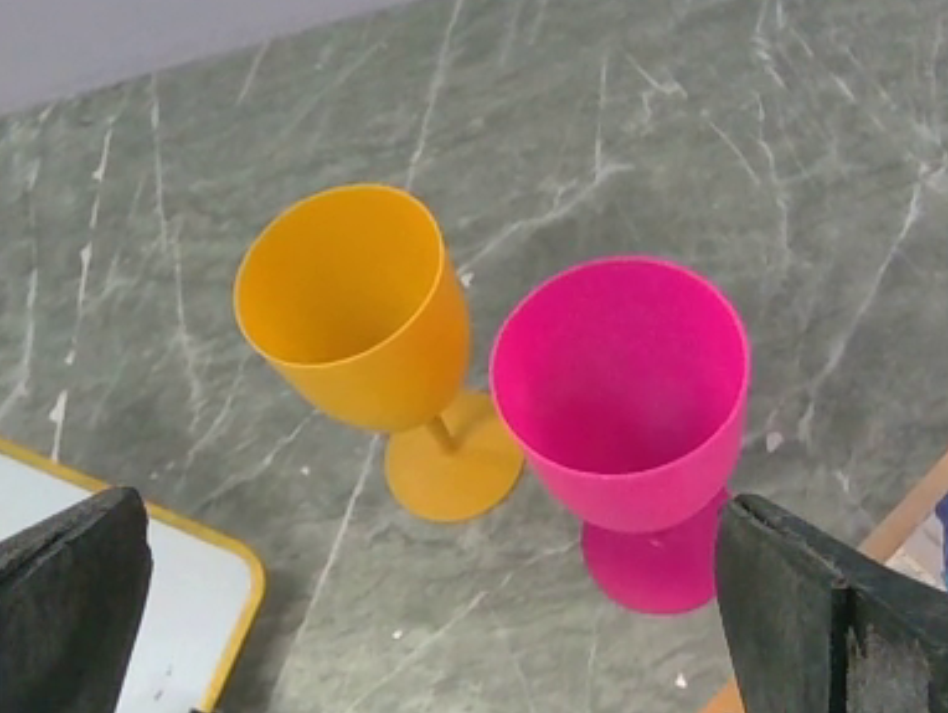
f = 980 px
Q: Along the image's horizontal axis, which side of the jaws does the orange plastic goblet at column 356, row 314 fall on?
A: left
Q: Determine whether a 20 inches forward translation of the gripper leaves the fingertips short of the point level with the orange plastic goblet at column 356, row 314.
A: no
